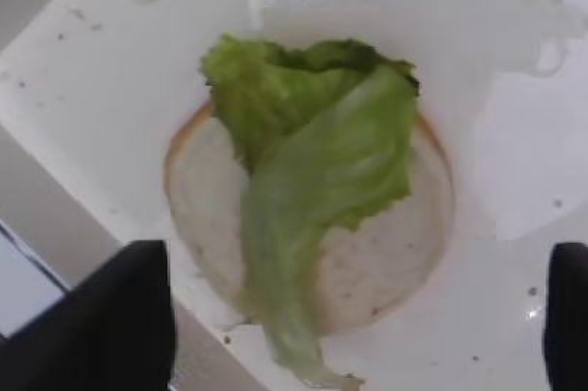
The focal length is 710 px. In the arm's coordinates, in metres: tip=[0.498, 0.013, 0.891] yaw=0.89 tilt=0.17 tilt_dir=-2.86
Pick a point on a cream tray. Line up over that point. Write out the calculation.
Cream tray: at (51, 196)
Where the gripper would land: (397, 142)
Error right in the picture ≈ -0.123 m
Error up in the picture ≈ -0.038 m
Picture right, in the arm's axes = (cos(yaw), sin(yaw)) = (cos(0.89), sin(0.89)) = (0.629, 0.777)
Picture up, in the arm's axes = (-sin(yaw), cos(yaw)) = (-0.777, 0.629)
Move = error right · picture right + error up · picture up = -0.123 · (0.629, 0.777) + (-0.038) · (-0.777, 0.629) = (-0.048, -0.119) m
Target = tip + move = (0.498, 0.013) + (-0.048, -0.119) = (0.450, -0.106) m
Length of the move = √((-0.048)² + (-0.119)²) = 0.128 m
Lined up before moving (within 0.02 m)? 0.128 ≥ 0.02, so no
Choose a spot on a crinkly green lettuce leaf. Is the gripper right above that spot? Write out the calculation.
Crinkly green lettuce leaf: at (319, 162)
Where the gripper would land: (397, 142)
Error right in the picture ≈ -0.020 m
Error up in the picture ≈ -0.005 m
Picture right, in the arm's axes = (cos(yaw), sin(yaw)) = (cos(0.89), sin(0.89)) = (0.629, 0.777)
Picture up, in the arm's axes = (-sin(yaw), cos(yaw)) = (-0.777, 0.629)
Move = error right · picture right + error up · picture up = -0.020 · (0.629, 0.777) + (-0.005) · (-0.777, 0.629) = (-0.009, -0.019) m
Target = tip + move = (0.498, 0.013) + (-0.009, -0.019) = (0.489, -0.006) m
Length of the move = √((-0.009)² + (-0.019)²) = 0.021 m
Lined up (within 0.02 m)? 0.021 ≥ 0.02, so no
